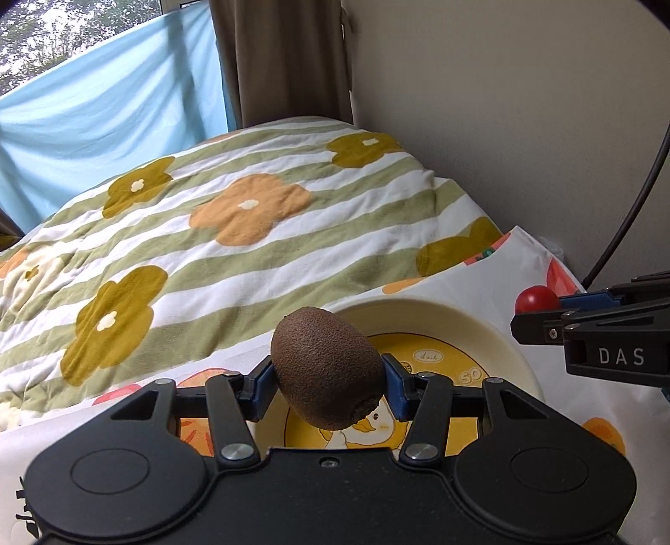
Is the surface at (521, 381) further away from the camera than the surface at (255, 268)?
no
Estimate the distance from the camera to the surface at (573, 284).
234 mm
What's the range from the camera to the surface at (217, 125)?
1205 mm
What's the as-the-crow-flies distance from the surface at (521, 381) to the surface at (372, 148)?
784 mm
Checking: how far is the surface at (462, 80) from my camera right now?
666 mm
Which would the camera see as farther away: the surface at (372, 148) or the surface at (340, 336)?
the surface at (372, 148)
